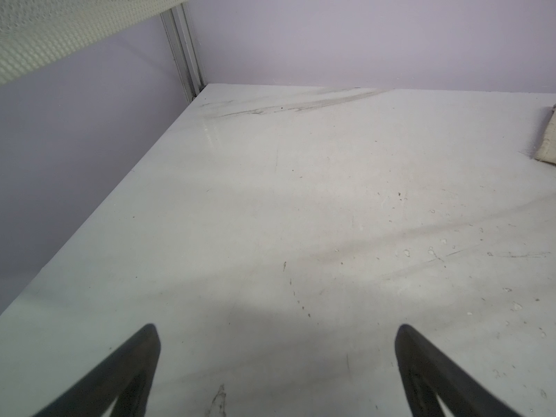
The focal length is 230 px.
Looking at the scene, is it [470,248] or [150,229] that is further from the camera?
[150,229]

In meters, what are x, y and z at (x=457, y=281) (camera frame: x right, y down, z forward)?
(0.129, 0.049, 0.169)

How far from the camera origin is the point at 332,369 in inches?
5.56

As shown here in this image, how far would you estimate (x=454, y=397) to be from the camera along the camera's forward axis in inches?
2.56

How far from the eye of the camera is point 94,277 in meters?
0.193

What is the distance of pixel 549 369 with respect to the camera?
13.4 cm

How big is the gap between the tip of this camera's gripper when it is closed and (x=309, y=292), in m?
0.081

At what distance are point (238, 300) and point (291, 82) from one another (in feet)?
1.193

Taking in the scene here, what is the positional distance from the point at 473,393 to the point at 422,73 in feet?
1.358

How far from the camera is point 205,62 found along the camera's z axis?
16.74 inches

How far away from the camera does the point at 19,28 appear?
9.9 centimetres

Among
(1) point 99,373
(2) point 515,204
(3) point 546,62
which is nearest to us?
(1) point 99,373

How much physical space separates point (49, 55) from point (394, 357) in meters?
0.243

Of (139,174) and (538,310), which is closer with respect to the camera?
(538,310)

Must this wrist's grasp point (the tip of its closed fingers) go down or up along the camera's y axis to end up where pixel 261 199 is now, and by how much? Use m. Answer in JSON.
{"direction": "up", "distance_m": 0.058}

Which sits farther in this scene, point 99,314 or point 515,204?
point 515,204

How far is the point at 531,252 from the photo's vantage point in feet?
0.584

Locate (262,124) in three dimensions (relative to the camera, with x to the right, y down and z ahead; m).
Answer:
(-0.022, -0.109, 0.325)

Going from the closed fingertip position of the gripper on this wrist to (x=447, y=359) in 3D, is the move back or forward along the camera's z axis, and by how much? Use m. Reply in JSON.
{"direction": "back", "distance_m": 0.022}

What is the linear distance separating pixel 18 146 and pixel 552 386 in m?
0.415

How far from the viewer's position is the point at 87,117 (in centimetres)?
26.5

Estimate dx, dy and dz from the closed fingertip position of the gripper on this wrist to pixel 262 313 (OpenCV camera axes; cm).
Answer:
(-1.1, 1.9, 7.0)

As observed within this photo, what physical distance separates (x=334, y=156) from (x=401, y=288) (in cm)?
15.0

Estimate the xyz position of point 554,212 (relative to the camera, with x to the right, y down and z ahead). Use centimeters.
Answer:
(23.6, 0.3, 19.8)

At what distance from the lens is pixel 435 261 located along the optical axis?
180 mm

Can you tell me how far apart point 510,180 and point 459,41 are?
21.5cm

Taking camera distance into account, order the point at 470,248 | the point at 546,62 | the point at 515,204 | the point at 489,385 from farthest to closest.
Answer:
the point at 546,62 > the point at 515,204 > the point at 470,248 > the point at 489,385
